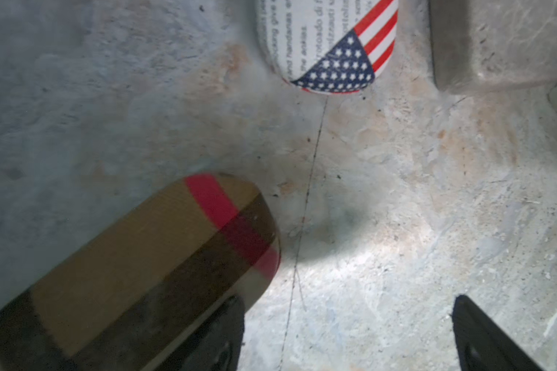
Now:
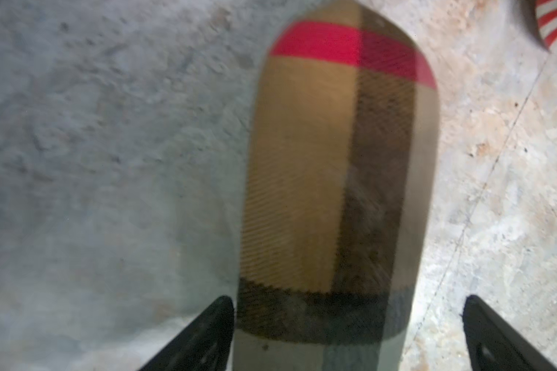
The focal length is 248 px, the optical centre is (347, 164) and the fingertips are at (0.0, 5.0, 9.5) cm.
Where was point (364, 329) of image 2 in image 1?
out of view
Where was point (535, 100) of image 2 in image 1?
[330, 130]
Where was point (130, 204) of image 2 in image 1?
out of view
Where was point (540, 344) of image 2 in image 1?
[448, 365]
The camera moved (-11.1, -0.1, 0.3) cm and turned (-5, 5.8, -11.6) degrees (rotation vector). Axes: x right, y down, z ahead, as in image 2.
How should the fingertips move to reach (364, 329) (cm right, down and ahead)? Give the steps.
Match in image 1: out of view, so can't triangulate
Depth by eye ~ 7.6 cm
Right of the camera ~ 0.5 cm
Down from the camera ~ 4.7 cm
Offset = (right, down, depth) - fingertips = (0.5, 4.7, 7.6) - (0.0, 5.0, 9.5) = (0.5, -0.3, -1.9) cm
Between the fingers? maybe
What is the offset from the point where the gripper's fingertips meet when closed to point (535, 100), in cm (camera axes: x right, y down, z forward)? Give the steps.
Match in image 1: (330, 130)
Lens distortion: small
Without the rotation = (330, 130) rotated by (5, -5.8, 11.6) degrees = (314, 102)
Disparity in x = 314 - 535 = -221 px
Pixels from centre = 314 - 347 = -33 px
Depth = (focal length * move right - pixels from centre * move ahead) / disparity = (248 * (-11.1) - (-33) * 0.3) / (-221) = (-2752.8 - (-9.9)) / (-221) = -2742.9 / (-221) = 12.4 cm
Right of the camera ~ 9.4 cm
Down from the camera ~ -3.0 cm
Offset = (right, down, depth) - fingertips = (9.4, -3.0, 12.4) - (0.0, 5.0, 9.5) = (9.4, -8.0, 2.9) cm
Between the fingers? no
